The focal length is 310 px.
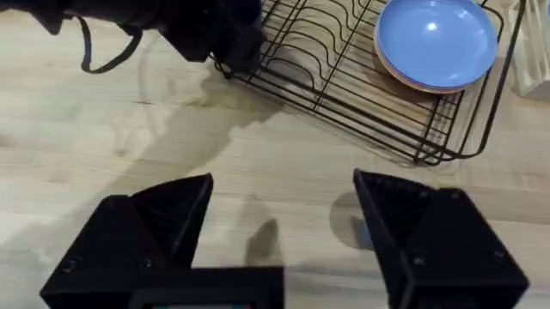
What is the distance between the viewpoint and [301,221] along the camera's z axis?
0.427m

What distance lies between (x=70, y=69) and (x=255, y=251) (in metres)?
0.417

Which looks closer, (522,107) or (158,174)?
(158,174)

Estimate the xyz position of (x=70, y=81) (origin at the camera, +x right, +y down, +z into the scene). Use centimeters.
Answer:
(-33.2, -11.0, 50.0)

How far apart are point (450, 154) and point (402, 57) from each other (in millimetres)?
185

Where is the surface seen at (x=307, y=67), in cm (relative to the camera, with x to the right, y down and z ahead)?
(4.6, -13.4, 51.0)

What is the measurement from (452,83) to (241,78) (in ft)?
1.029

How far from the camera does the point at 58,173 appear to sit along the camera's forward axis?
0.447m

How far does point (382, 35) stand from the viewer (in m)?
0.478

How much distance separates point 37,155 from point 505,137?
694 millimetres

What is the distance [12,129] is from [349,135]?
0.504 metres

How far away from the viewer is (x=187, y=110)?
1.585 ft

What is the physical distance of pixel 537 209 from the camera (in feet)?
1.429

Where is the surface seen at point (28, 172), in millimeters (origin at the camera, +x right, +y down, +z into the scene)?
(-356, 33, 447)

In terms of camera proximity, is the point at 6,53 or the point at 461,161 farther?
the point at 6,53

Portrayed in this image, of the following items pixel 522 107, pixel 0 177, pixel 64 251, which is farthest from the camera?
pixel 522 107

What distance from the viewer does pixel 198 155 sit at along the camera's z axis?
18.04 inches

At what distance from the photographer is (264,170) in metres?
0.451

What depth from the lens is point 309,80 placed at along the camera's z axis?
0.502m

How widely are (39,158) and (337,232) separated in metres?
0.438

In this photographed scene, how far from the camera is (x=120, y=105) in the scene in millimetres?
486

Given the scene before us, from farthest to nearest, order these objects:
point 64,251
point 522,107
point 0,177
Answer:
1. point 522,107
2. point 0,177
3. point 64,251
